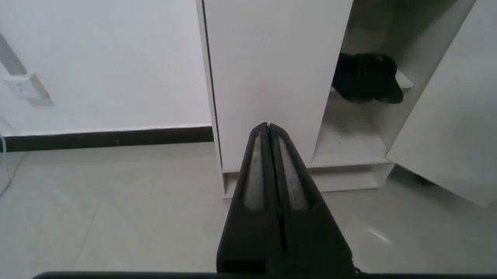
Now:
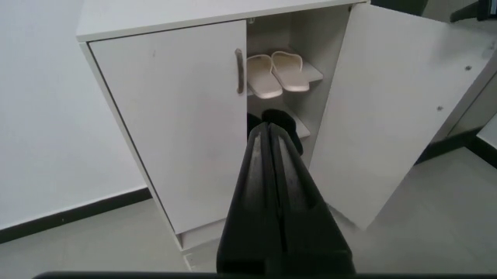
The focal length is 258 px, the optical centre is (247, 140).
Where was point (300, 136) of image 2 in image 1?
[397, 83]
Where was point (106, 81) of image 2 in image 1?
out of view
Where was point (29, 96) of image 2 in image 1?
out of view
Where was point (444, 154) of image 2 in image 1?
out of view
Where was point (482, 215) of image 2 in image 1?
out of view
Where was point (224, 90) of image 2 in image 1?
out of view
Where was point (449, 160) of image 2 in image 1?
out of view
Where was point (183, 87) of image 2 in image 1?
out of view
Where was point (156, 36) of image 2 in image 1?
out of view
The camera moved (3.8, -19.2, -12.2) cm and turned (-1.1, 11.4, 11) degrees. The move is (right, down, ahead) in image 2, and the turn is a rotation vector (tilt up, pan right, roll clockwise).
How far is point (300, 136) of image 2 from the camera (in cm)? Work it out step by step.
Match in image 1: (397, 83)
Lens distortion: small
Without the rotation = (397, 83) rotated by (1.1, -11.4, -11) degrees = (323, 62)
Shift in y = 62 - 136 = -74 px
Pixels from centre = 62 - 140 = -78 px
Depth = (focal length * move down - pixels from centre * move ahead) / shift = (258 * (-19.2) - (-78) * (-12.2)) / (-74) = (-4953.6 - 951.6) / (-74) = -5905.2 / (-74) = 79.8 cm
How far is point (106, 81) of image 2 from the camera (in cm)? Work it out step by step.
Match in image 1: out of view, so can't triangulate
Depth by eye ~ 39.1 cm
